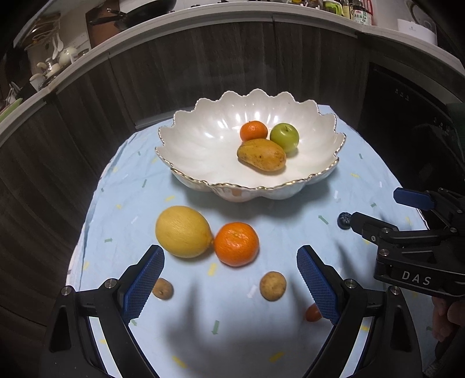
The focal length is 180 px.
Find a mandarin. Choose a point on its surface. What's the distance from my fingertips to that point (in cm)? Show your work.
Where the fingertips would meet: pixel (230, 244), depth ≈ 13.1 cm
Mandarin: pixel (253, 130), depth ≈ 26.7 cm
Ahead = object depth − fingertip depth = 26.7 − 13.1 = 13.6 cm
Right of the fingertips ≈ 3.7 cm
Down from the fingertips ≈ -14.2 cm
Distance = √(ahead² + right² + down²) = √(13.6² + 3.7² + (-14.2)²) = 20.0 cm
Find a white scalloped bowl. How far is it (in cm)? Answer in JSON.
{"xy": [186, 145], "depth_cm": 29.1}
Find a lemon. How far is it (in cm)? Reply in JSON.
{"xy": [183, 231], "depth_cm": 16.3}
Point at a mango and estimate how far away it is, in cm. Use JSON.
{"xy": [261, 154], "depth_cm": 23.6}
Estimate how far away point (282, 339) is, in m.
0.123
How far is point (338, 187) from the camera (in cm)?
22.7
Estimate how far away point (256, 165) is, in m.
0.249
